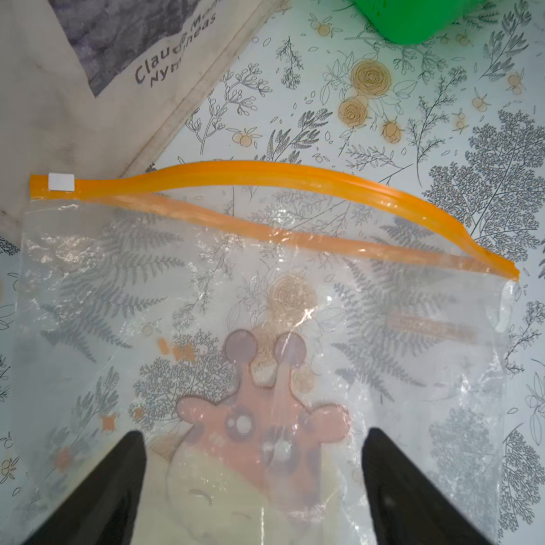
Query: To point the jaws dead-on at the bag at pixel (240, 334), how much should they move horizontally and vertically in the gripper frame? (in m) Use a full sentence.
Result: The alignment correction needed for the bag at pixel (240, 334) in the gripper's own frame is 0.01 m left and 0.06 m down.
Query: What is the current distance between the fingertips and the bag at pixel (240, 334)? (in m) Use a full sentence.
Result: The gap between the jaw tips and the bag at pixel (240, 334) is about 0.15 m.
